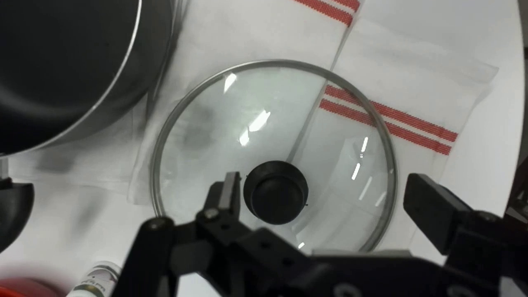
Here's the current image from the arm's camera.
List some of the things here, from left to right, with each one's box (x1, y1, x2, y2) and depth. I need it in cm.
- black pot: [0, 0, 173, 251]; 29.4 cm
- white red-striped towel: [128, 0, 361, 205]; 29.1 cm
- glass pot lid: [150, 60, 397, 254]; 31.0 cm
- black plastic part: [243, 161, 309, 225]; 25.2 cm
- white red-striped towel: [296, 18, 497, 249]; 29.8 cm

